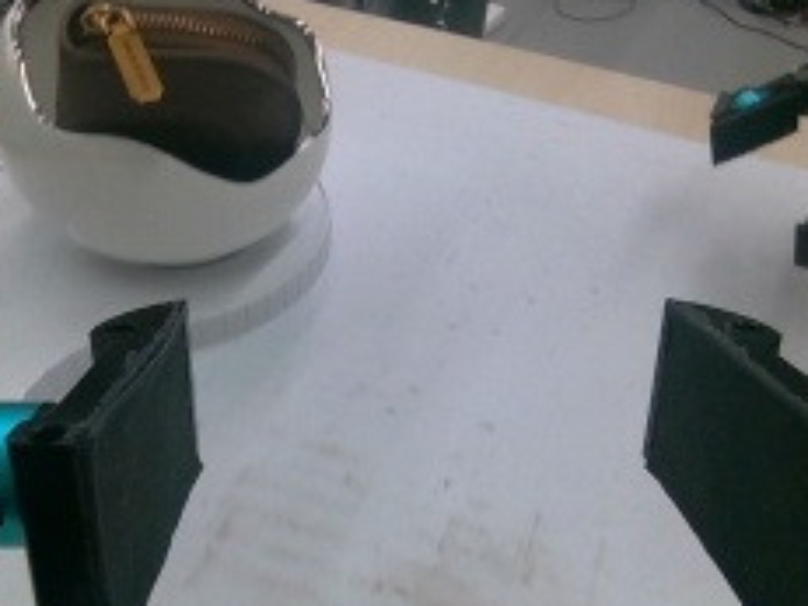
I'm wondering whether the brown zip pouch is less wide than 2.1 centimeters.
No.
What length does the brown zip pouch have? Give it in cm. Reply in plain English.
My estimate is 8.1 centimeters.
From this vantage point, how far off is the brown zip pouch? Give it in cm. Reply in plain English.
The brown zip pouch sits about 24.0 centimeters away.
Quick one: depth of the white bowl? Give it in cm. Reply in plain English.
About 27.0 centimeters.
